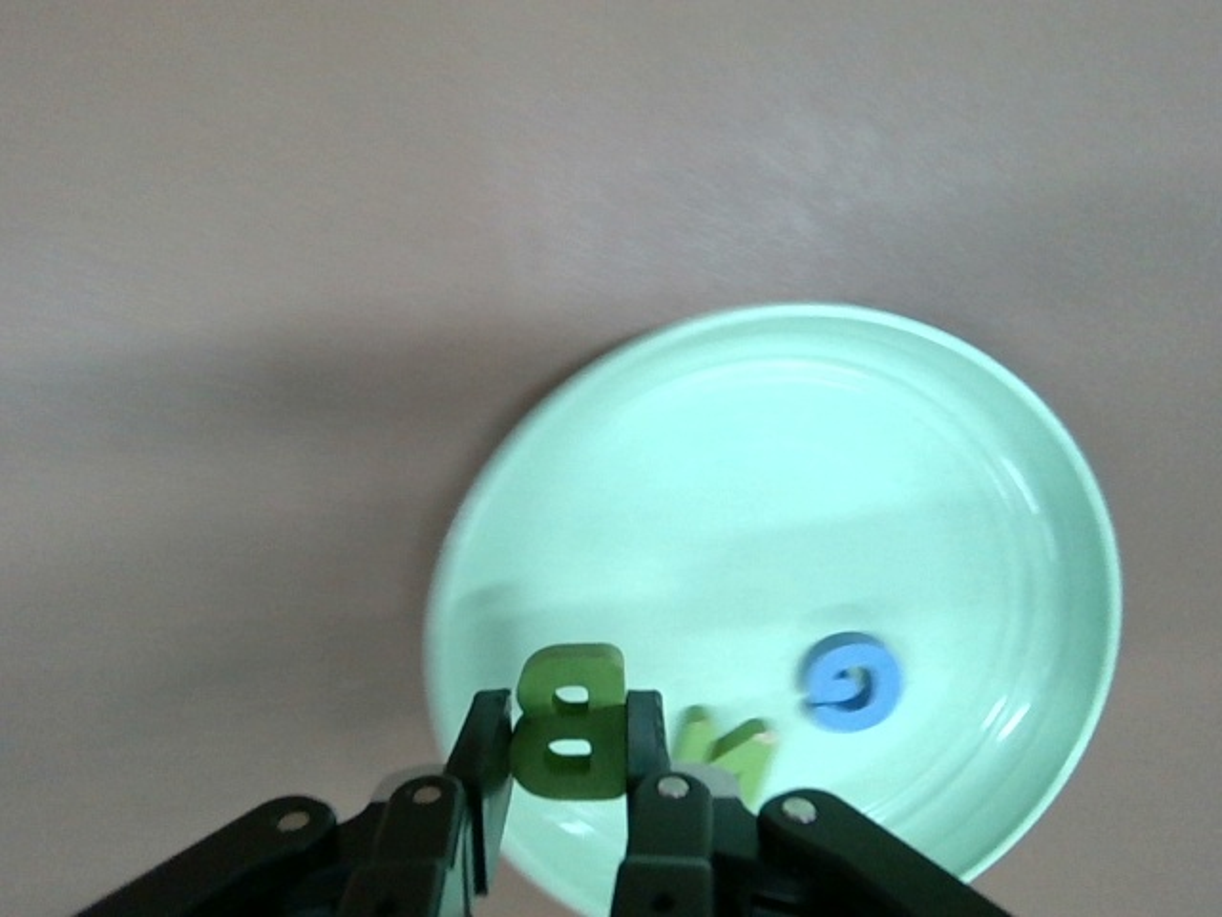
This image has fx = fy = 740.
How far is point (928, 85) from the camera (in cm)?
20.4
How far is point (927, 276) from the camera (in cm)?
21.5
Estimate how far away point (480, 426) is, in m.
0.216
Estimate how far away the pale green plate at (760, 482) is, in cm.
21.4
